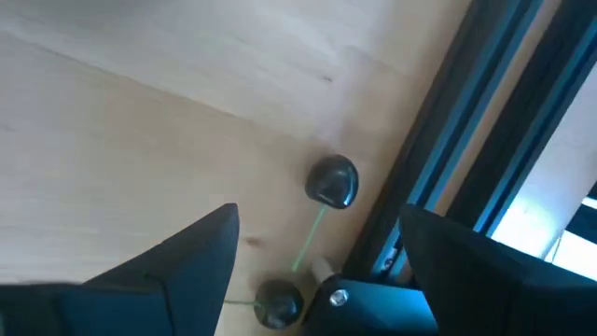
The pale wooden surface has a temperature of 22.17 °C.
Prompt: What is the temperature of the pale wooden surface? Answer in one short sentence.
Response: The pale wooden surface is at 22.17 °C.

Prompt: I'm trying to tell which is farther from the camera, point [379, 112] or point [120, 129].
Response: Point [379, 112]

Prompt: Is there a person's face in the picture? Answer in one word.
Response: No

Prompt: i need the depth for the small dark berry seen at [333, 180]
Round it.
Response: About 0.14 m

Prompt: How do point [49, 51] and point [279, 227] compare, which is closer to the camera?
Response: Point [49, 51]

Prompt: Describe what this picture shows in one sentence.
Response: A close view from a gripper shows two small, dark, shiny, rounded objects with thin green strands on a pale wooden surface, beside long black bars with blue edges.

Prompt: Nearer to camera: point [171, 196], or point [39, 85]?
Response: Point [39, 85]

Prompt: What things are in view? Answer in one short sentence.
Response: In view are two small dark rounded objects, thin green strands, a pale wooden surface, black bars with blue edges and dark gripper fingers.

